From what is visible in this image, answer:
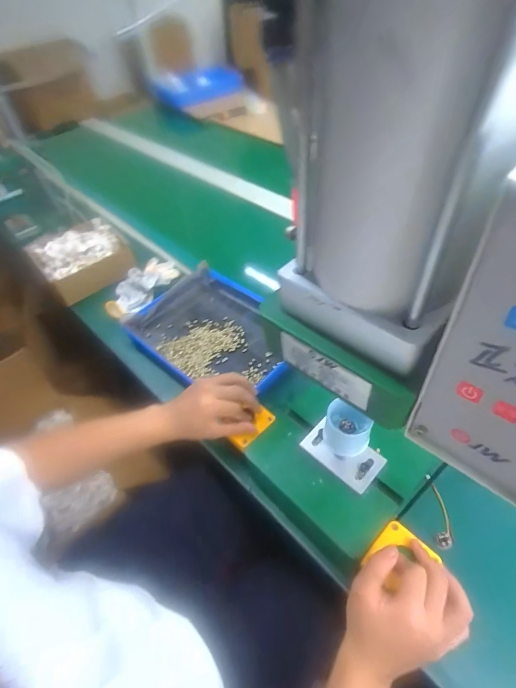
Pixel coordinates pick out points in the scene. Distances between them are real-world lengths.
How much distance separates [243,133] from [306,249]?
172.0 centimetres

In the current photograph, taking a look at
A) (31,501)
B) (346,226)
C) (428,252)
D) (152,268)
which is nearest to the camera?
(428,252)

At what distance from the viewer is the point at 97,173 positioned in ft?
4.105

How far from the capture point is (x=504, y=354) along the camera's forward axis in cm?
17.5

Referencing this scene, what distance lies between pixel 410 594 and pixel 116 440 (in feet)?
1.324

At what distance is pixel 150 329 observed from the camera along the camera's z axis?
779mm

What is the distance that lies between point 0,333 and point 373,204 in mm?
1923

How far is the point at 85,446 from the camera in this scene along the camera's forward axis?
1.707 feet

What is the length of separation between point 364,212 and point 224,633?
660 millimetres

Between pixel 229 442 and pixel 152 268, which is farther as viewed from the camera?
pixel 152 268

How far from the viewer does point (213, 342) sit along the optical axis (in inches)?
28.42

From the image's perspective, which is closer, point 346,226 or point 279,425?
point 346,226

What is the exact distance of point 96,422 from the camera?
53.2 centimetres

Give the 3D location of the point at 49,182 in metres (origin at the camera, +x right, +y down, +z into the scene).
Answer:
(-0.567, -0.438, 1.005)

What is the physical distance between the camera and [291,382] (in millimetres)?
638

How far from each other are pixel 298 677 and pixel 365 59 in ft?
2.336

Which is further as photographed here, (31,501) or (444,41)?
(31,501)

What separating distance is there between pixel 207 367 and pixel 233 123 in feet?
4.653

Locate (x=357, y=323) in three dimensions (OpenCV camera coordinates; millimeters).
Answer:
(63, -13, 235)

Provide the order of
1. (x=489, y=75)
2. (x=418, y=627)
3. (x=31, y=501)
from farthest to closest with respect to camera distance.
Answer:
(x=31, y=501) > (x=418, y=627) > (x=489, y=75)

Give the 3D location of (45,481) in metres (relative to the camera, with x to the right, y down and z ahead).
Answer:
(-0.291, 0.188, 0.505)

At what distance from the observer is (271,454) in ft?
1.670

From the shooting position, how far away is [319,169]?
213 mm
